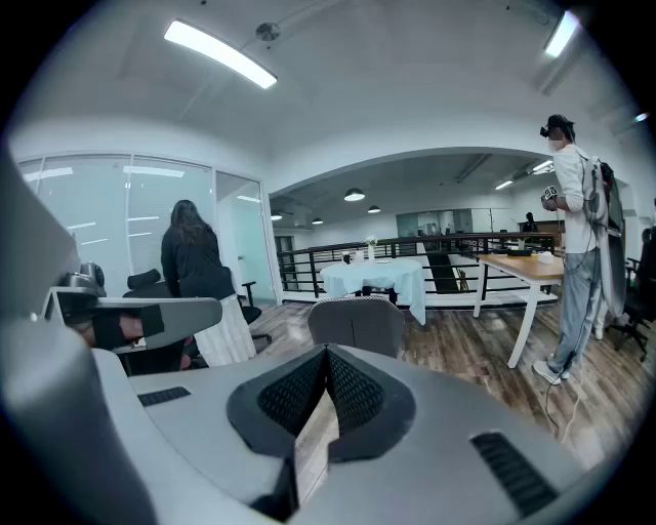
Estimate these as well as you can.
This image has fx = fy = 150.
How far from pixel (351,191) is pixel (405,275) (feet)?
Best guess: 11 ft.

Tell me the distance from the viewpoint to pixel (423,348). Give it in feet.
It's 4 ft away.

Compute the depth of pixel (263,148) in camera coordinates. Give it in feet.
8 ft.

whats closer to the camera pixel (279,338) or pixel (261,134)
Pretty sure it's pixel (279,338).

